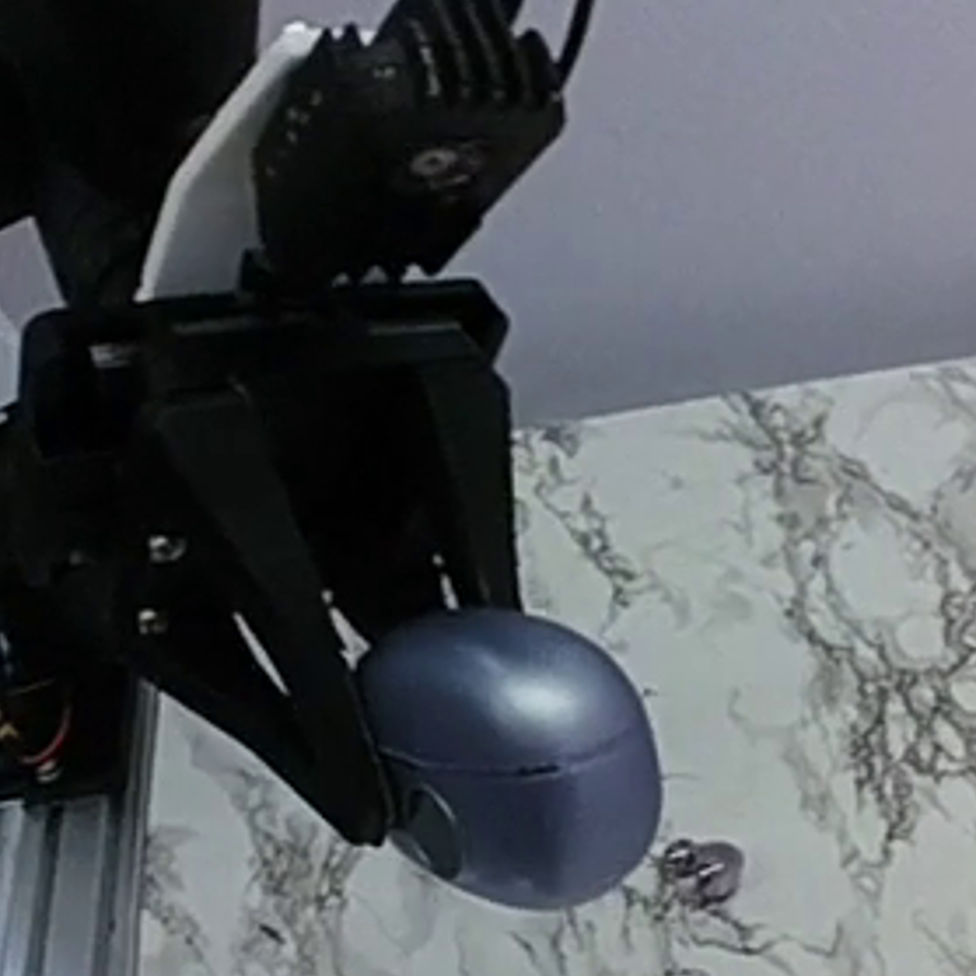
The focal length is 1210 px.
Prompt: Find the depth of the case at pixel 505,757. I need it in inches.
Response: 7 inches, roughly.

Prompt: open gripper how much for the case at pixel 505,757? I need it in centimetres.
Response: Just about 4 centimetres.

